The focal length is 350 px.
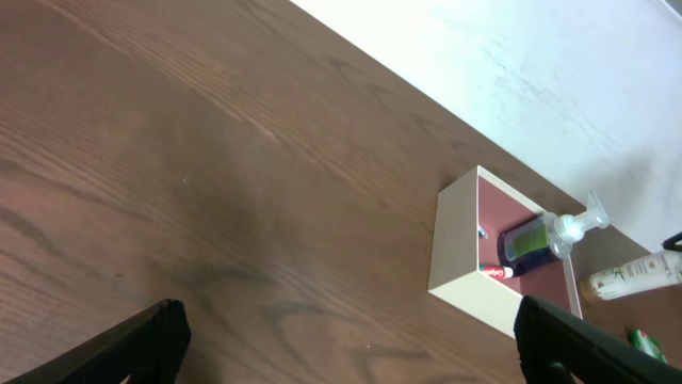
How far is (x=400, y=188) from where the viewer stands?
55.5 centimetres

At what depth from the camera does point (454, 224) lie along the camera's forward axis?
0.50 metres

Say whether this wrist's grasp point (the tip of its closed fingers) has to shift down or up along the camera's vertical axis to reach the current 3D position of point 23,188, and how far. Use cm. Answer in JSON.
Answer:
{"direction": "up", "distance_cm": 3.8}

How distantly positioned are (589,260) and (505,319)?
15.68 inches

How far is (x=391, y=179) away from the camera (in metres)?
0.56

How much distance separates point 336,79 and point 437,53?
0.715 ft

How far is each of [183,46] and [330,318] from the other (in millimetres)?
415

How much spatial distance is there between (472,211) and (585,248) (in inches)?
17.95

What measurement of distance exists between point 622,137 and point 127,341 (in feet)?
2.94

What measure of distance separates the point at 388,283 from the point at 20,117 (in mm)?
436

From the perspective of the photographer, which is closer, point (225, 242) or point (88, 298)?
point (88, 298)

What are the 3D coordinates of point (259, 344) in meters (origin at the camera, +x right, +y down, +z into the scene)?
(-0.083, 0.149, 0.340)

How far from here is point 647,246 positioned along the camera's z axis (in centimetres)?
89.3

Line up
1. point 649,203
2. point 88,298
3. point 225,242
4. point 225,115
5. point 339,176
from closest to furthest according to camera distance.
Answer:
1. point 88,298
2. point 225,242
3. point 225,115
4. point 339,176
5. point 649,203

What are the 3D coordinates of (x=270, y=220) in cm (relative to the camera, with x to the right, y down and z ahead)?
(-8.8, 3.3, 41.3)

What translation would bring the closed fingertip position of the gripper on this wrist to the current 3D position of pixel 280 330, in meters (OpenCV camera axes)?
(-0.064, 0.108, 0.261)

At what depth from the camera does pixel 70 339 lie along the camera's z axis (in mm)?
273

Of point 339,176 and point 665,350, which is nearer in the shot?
point 339,176

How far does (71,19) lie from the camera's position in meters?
0.42

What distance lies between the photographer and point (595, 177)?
0.78m

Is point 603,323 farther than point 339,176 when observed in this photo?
Yes

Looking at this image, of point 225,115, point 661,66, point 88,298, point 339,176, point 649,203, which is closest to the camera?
point 88,298

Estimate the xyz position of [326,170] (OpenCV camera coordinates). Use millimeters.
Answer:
(-24, -32, 498)

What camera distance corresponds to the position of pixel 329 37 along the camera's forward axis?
2.203 ft

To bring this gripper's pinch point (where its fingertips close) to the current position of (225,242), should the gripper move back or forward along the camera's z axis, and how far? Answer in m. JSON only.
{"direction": "forward", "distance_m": 0.278}

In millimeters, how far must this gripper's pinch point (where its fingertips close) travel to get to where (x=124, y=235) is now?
313

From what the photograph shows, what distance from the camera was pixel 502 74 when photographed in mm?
673
